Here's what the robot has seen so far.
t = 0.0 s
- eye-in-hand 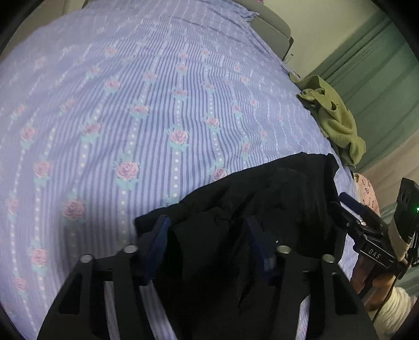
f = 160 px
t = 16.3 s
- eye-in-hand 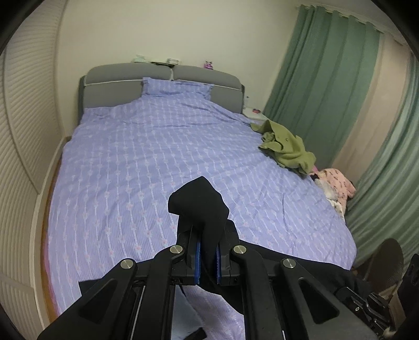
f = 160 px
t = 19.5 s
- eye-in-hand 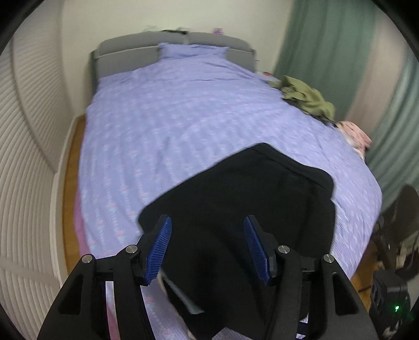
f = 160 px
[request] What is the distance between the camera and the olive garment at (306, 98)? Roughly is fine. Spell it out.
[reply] ninety-nine centimetres
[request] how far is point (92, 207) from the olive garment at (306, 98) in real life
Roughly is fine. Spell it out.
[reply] one hundred forty-seven centimetres
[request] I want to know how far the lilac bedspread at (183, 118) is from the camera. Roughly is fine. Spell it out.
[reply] sixty-seven centimetres
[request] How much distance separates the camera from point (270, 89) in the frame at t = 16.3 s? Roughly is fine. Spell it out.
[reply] two hundred sixteen centimetres
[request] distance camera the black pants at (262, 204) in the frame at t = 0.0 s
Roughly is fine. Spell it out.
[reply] eighteen centimetres
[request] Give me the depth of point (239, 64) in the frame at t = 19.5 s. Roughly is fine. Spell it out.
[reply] one hundred fifty centimetres
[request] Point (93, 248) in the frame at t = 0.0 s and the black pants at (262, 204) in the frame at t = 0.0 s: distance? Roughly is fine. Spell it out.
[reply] eighteen centimetres
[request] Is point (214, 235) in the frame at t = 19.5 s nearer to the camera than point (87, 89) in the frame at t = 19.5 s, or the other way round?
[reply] point (214, 235) in the frame at t = 19.5 s
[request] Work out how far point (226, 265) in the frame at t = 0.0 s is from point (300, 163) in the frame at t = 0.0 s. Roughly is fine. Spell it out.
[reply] twenty-five centimetres
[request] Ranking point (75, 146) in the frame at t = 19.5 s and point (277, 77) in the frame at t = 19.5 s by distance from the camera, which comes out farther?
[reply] point (277, 77) in the frame at t = 19.5 s
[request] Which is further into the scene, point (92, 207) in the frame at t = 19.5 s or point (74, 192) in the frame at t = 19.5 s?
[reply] point (74, 192) in the frame at t = 19.5 s
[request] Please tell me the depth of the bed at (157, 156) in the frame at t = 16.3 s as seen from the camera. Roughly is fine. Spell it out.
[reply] eighty-four centimetres
